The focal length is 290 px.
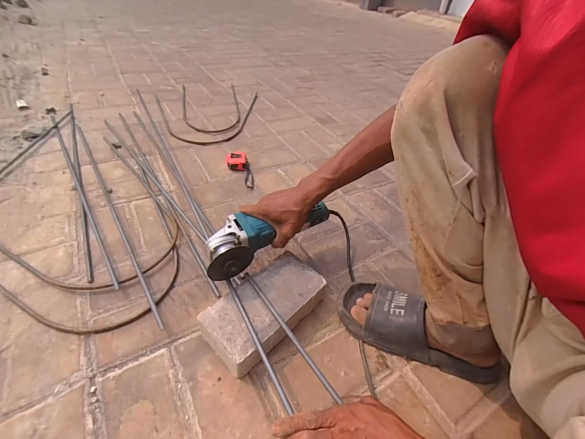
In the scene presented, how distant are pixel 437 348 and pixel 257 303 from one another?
0.989ft

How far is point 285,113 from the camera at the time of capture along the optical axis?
1.24 meters

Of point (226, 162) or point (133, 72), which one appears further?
point (133, 72)

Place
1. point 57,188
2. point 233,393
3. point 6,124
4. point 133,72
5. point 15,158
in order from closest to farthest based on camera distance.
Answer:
point 233,393 < point 57,188 < point 15,158 < point 6,124 < point 133,72

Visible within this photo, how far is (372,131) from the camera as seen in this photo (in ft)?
1.47

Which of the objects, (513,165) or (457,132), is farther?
(457,132)

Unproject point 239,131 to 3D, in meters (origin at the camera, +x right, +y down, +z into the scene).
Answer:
(-0.193, -0.319, 1.055)

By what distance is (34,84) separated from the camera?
122.2cm

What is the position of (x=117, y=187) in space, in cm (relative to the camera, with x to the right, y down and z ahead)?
(-45.9, -8.3, 76.2)

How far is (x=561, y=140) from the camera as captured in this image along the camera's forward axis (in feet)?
0.61

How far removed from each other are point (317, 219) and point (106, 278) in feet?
1.38

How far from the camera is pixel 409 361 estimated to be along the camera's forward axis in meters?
0.49

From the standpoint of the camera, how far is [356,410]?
36.0cm

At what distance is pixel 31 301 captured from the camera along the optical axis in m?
0.51

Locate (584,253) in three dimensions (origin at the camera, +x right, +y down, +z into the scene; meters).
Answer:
(0.190, 0.022, 0.190)

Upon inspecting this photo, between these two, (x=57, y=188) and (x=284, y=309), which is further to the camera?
(x=57, y=188)

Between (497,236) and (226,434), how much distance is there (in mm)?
414

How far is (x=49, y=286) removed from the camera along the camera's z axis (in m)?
0.54

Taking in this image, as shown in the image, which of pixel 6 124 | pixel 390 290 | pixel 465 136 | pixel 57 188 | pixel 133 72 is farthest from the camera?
pixel 133 72

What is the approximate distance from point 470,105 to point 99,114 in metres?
1.23

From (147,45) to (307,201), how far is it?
196.5cm

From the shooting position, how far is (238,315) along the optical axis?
45.7 centimetres

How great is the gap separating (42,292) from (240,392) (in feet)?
1.33
